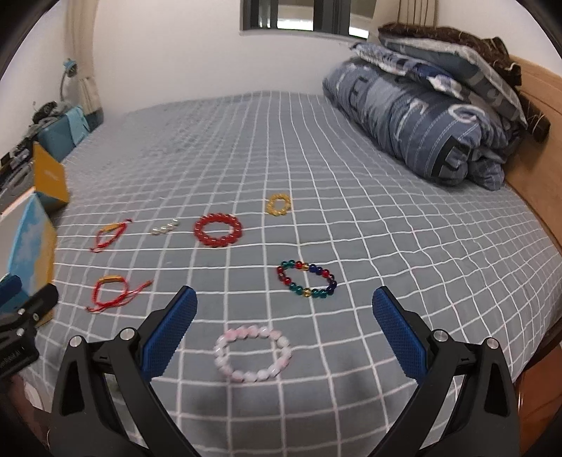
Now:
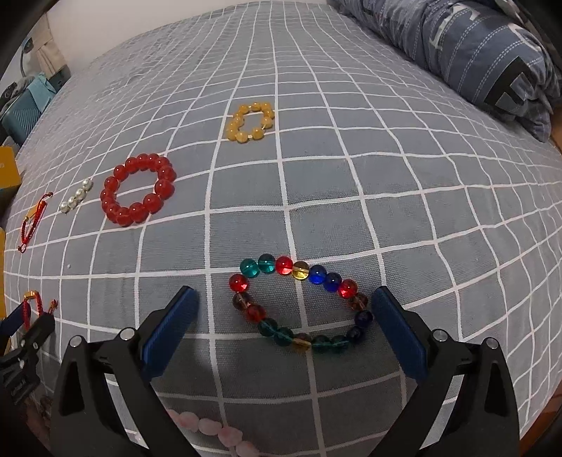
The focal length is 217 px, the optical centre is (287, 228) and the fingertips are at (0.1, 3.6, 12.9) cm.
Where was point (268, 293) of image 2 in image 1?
[292, 274]
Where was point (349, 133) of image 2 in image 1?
[328, 212]
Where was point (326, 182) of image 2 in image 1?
[317, 235]
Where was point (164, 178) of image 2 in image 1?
[238, 227]
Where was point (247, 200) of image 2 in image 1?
[281, 240]
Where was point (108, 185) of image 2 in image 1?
[198, 225]
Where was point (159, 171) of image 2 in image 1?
[233, 224]
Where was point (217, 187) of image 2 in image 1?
[267, 234]
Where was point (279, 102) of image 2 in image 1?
[292, 193]
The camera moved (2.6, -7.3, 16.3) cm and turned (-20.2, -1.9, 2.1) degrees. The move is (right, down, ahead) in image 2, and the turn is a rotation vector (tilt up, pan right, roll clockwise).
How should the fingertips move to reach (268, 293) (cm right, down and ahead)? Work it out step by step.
In image 1: (292, 274)
Lens distortion: small
With the camera's turn undone = (292, 274) rotated by (20.2, 1.9, -2.1) degrees = (299, 196)
Disparity in y = 196 - 293 = -97 px
Pixels from centre = 196 - 228 = -32 px
Depth = (focal length * move down - pixels from centre * move ahead) / disparity = (217 * (-7.3) - (-32) * 16.3) / (-97) = (-1584.1 - (-521.6)) / (-97) = -1062.5 / (-97) = 11.0 cm
Right of the camera = (x - centre x) * depth / focal length = (268 - 287) * 11.0 / 217 = -1.0 cm
Down from the camera = (y - centre y) * depth / focal length = (293 - 228) * 11.0 / 217 = 3.3 cm
Offset = (right, down, depth) - fingertips = (-1.0, 3.3, 11.0) - (0.1, 3.6, 12.9) = (-1.1, -0.3, -1.9) cm
Between the fingers? yes
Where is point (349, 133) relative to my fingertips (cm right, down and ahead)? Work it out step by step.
In image 1: (328, 212)
Lens distortion: too large to triangulate
Depth ≈ 16.5 cm
Right of the camera ≈ 5.2 cm
Down from the camera ≈ -8.0 cm
Offset = (right, down, depth) - fingertips = (5.2, -8.0, 16.5) - (0.1, 3.6, 12.9) = (5.1, -11.6, 3.6) cm
Between the fingers? no
